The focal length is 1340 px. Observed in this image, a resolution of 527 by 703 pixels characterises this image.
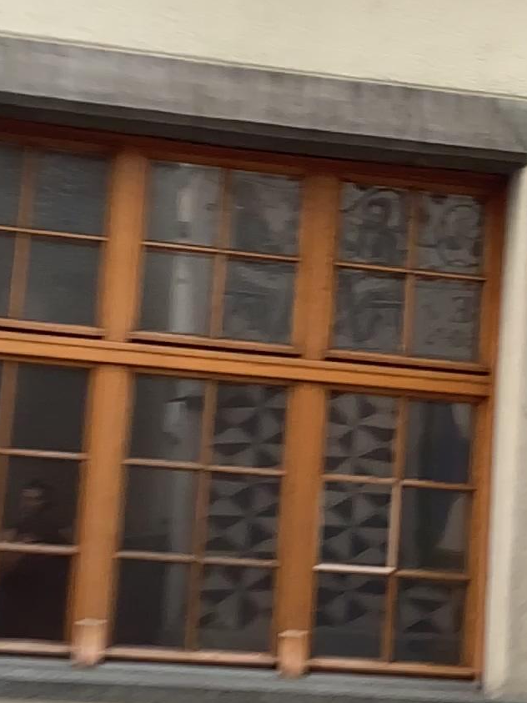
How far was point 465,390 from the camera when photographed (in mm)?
4829

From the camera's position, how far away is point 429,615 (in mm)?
4695

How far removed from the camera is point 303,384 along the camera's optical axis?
15.5 feet

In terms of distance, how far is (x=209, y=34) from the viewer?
457 centimetres

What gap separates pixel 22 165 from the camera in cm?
465

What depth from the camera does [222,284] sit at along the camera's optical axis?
15.5 ft

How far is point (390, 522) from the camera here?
4.74 metres

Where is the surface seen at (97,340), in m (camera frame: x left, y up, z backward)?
(0.57, 0.04, -4.64)

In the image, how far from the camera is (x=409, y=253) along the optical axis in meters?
4.91

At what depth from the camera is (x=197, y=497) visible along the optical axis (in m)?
4.64
